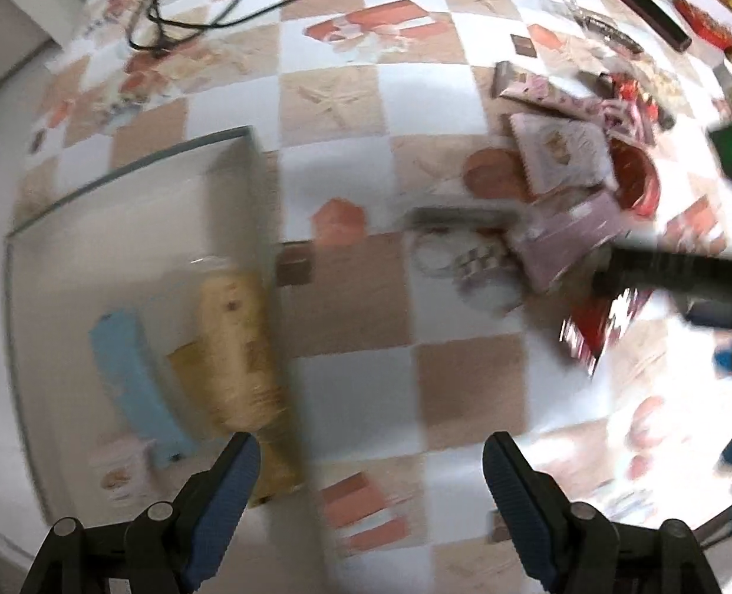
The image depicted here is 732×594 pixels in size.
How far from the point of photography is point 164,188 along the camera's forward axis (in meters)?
0.202

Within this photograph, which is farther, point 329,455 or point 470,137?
point 470,137

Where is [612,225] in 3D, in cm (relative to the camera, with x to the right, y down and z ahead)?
(15.5, -5.1, 19.1)

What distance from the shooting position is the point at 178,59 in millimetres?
217

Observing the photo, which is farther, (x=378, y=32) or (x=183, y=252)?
(x=378, y=32)

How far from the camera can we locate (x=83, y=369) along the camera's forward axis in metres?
0.188

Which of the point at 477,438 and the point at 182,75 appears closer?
the point at 477,438

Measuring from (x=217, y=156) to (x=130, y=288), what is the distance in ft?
0.316

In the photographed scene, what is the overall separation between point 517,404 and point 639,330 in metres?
0.109

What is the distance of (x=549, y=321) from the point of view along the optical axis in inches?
7.84

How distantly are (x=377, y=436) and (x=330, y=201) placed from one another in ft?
0.448

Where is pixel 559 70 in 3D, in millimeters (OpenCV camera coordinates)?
(151, -187, 219)

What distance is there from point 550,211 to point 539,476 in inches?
7.02

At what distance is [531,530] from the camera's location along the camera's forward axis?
0.216ft

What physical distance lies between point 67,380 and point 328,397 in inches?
7.49

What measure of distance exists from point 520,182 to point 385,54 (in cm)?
13.0

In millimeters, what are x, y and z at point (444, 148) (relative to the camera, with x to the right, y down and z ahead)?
(48, -93, 209)

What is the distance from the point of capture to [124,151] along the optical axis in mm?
208

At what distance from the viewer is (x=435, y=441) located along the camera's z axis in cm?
19.2

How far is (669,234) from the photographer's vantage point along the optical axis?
20.6cm

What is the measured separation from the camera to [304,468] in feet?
0.533
